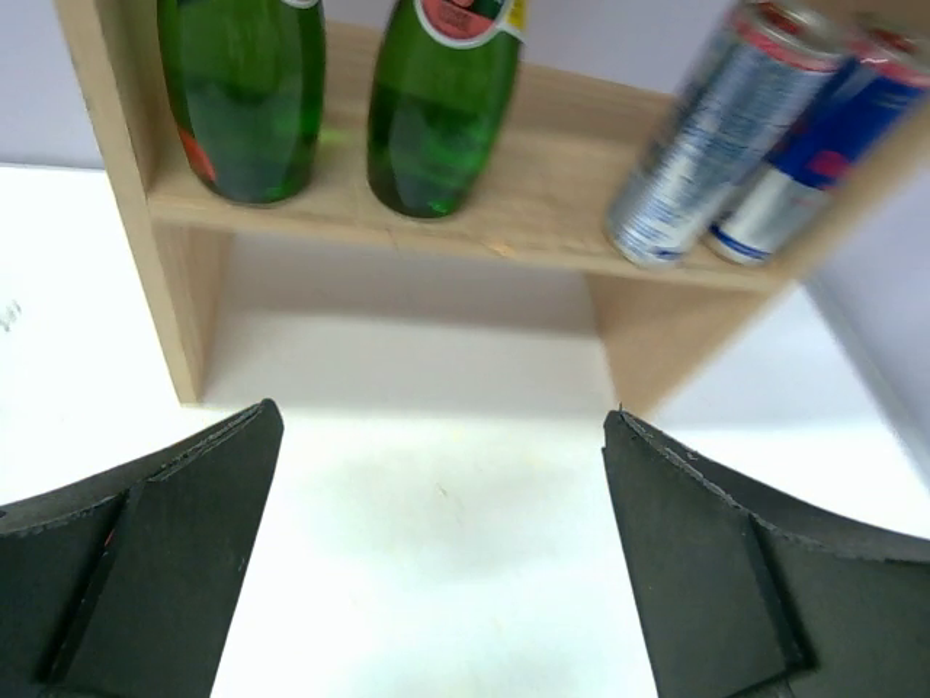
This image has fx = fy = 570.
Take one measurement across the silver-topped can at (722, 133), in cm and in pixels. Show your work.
Actual size ≈ 4.9 cm
Edges: (680, 99), (757, 162)
Size in the image = √((757 − 680)² + (162 − 99)²) = 99 px
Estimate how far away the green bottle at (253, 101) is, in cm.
24.2
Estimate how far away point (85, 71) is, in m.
0.215
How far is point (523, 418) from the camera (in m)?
0.509
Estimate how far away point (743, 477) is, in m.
0.099
